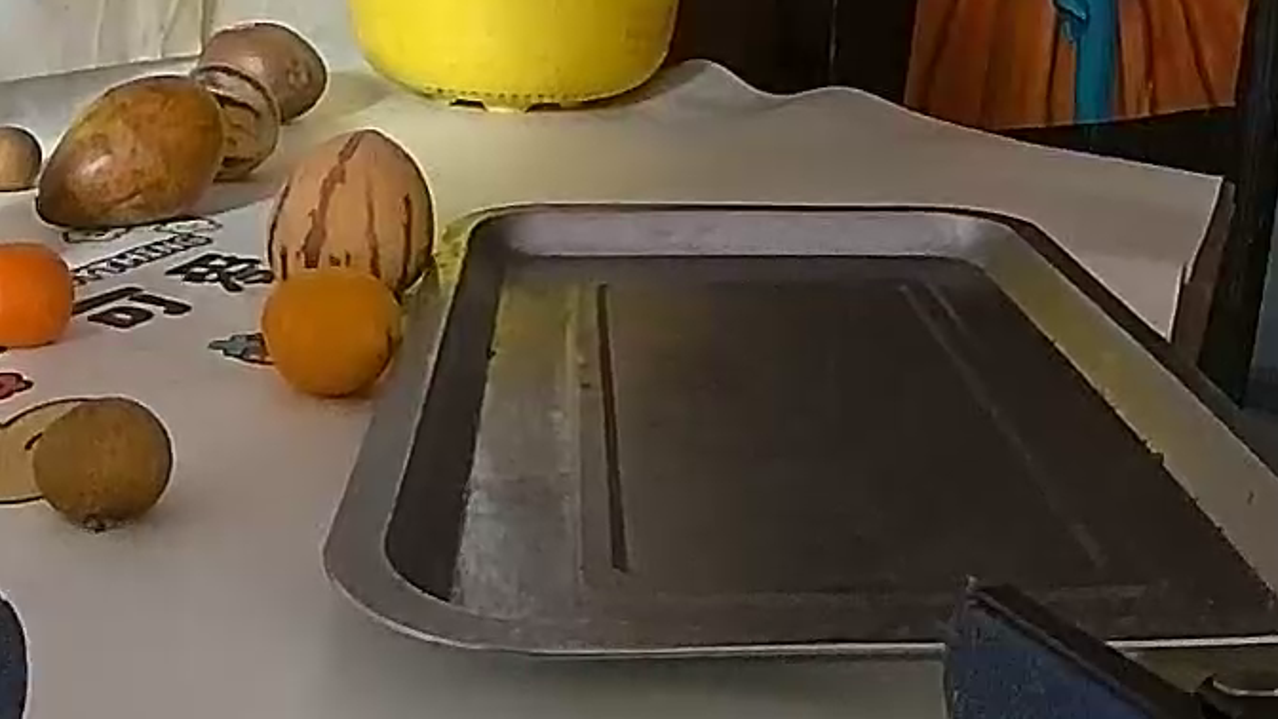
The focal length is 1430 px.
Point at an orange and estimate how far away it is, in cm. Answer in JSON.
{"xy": [18, 297], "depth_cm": 38.2}
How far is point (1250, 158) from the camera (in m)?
1.47
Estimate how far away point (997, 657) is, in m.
0.11
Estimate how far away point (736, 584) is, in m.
0.27
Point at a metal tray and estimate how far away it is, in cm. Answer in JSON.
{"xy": [653, 427], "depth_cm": 34.8}
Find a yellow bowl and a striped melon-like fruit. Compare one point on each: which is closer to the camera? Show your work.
Yellow bowl: pixel (516, 6), depth ≈ 68.1 cm
Striped melon-like fruit: pixel (356, 204), depth ≈ 41.8 cm
Depths: 41.8 < 68.1
Closer: striped melon-like fruit
